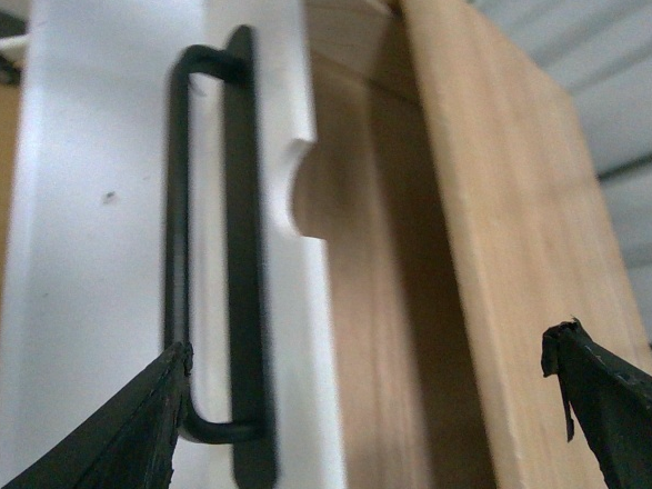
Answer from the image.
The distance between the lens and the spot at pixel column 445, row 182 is 226 mm.
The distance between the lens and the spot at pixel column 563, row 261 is 292 mm.
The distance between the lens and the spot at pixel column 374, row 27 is 289 mm.
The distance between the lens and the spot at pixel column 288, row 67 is 183 mm.
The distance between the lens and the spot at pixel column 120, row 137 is 344 mm.
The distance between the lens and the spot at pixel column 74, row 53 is 342 mm.
